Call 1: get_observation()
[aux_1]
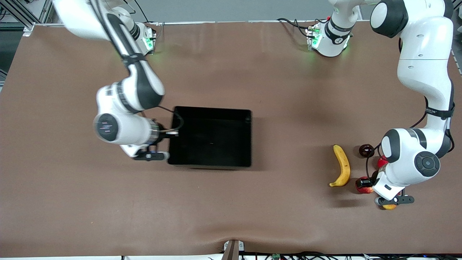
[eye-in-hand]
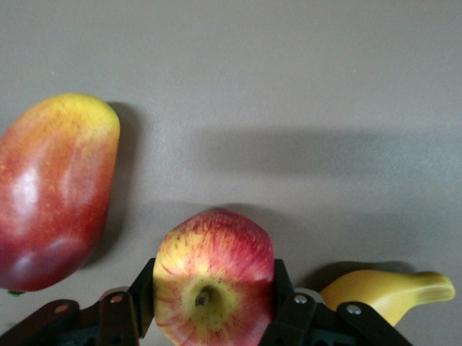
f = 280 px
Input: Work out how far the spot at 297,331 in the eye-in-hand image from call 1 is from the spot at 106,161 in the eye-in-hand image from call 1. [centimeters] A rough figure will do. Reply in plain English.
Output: Somewhere around 13cm.
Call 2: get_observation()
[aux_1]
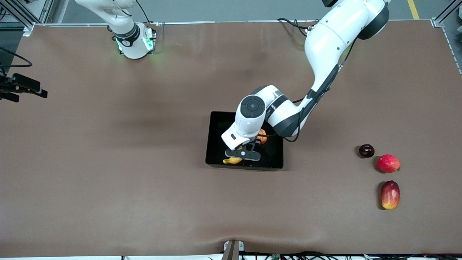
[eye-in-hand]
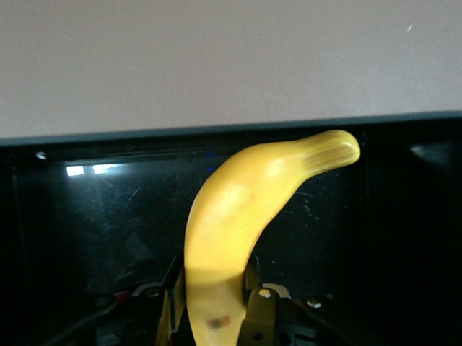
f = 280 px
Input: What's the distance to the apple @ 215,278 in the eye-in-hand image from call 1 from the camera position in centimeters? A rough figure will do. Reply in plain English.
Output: Estimated at 13cm.
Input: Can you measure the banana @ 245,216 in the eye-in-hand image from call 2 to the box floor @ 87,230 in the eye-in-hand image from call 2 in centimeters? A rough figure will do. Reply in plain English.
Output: Estimated: 17cm.
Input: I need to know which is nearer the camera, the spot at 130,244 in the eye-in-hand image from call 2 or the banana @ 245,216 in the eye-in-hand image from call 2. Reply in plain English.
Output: The banana @ 245,216 in the eye-in-hand image from call 2 sits closer.
